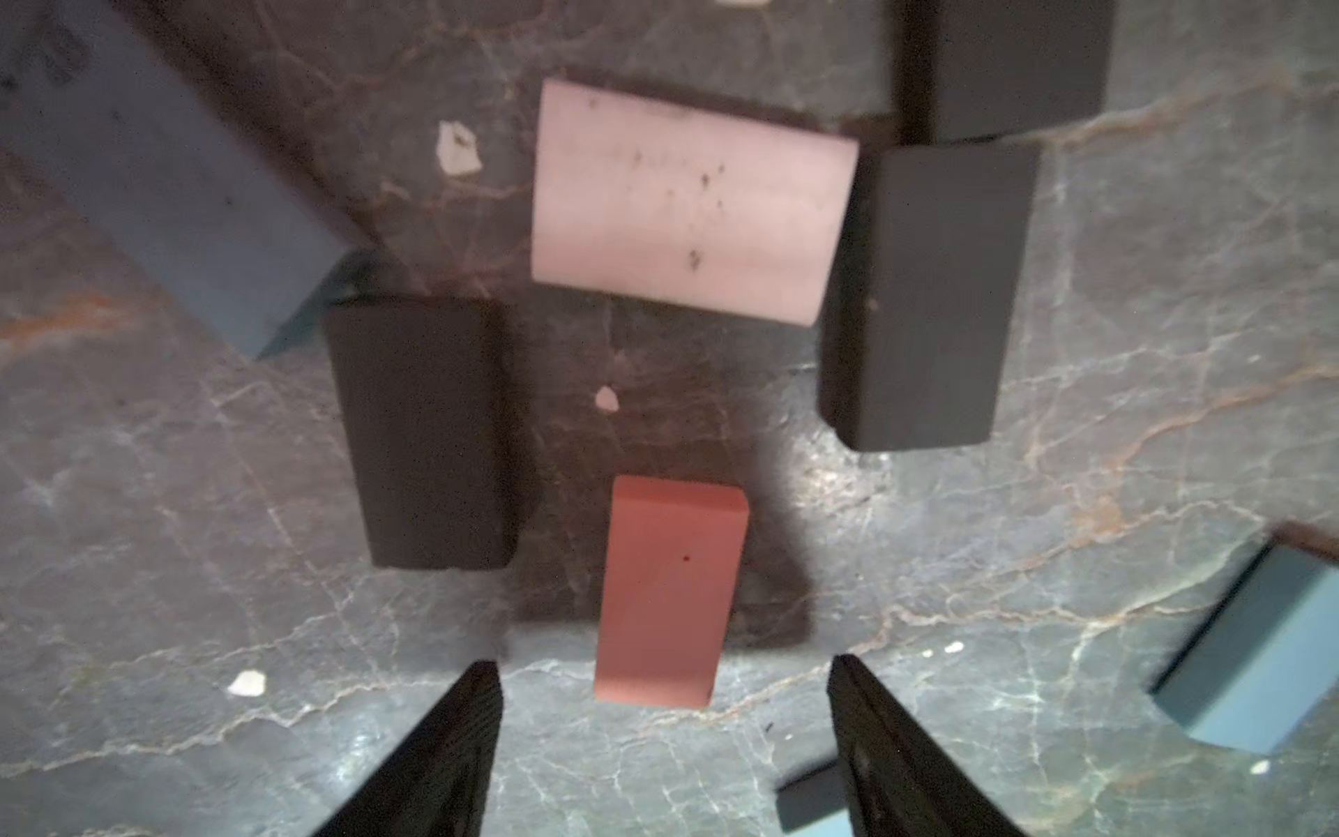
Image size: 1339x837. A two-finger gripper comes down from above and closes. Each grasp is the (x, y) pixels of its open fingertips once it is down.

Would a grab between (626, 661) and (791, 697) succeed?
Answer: No

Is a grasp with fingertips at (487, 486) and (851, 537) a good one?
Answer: No

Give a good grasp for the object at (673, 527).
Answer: [[547, 575], [776, 595]]

